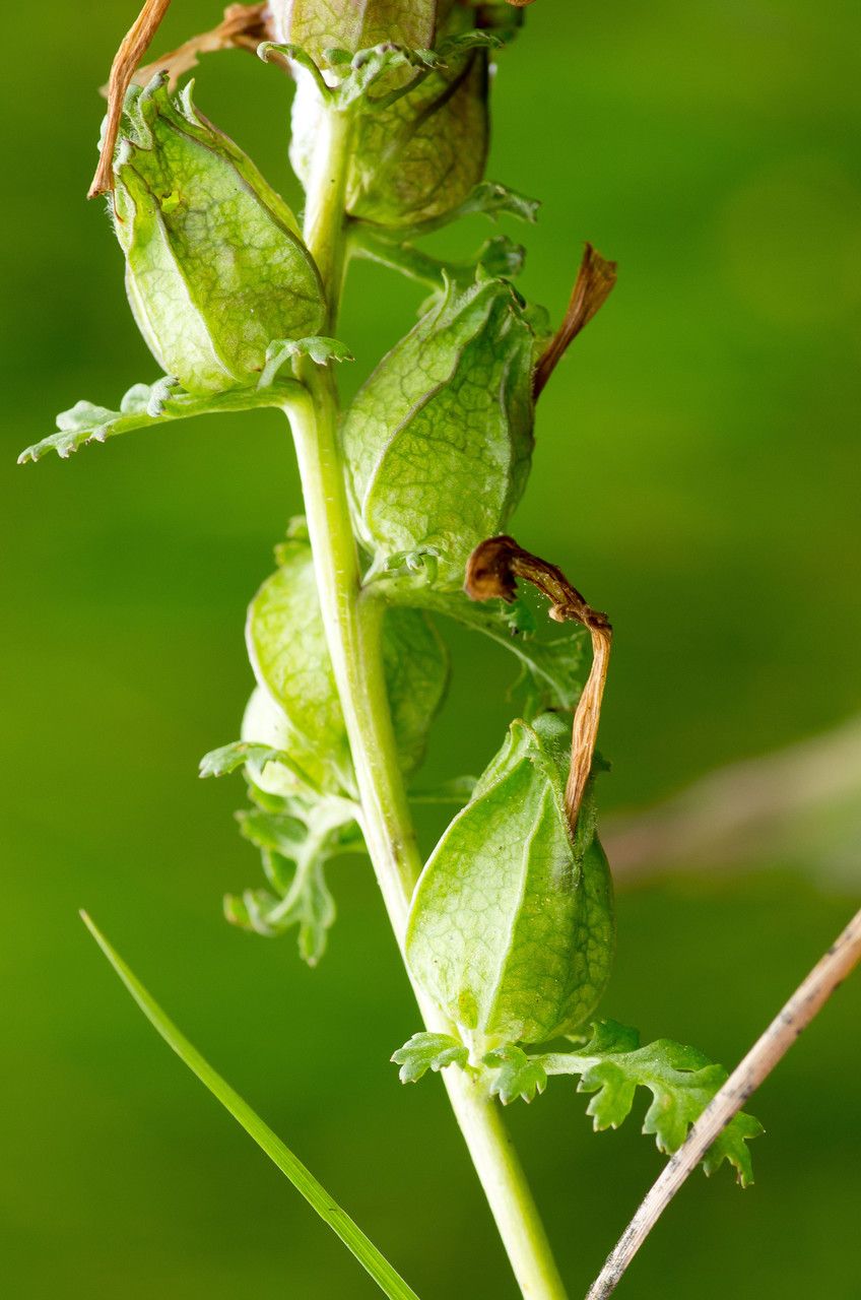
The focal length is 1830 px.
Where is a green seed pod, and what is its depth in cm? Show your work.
Pixel: (515, 901)
Edge pixels: (500, 1044), (541, 716)
Size in pixels = √((541 − 500)² + (1044 − 716)²) = 331 px
True size ≈ 1.2 cm
Depth = focal length × true size / size in pixels = 1830 × 1.2 / 331 = 6.6 cm
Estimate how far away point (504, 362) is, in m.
0.071
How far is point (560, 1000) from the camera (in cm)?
7.0
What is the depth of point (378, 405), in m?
0.071
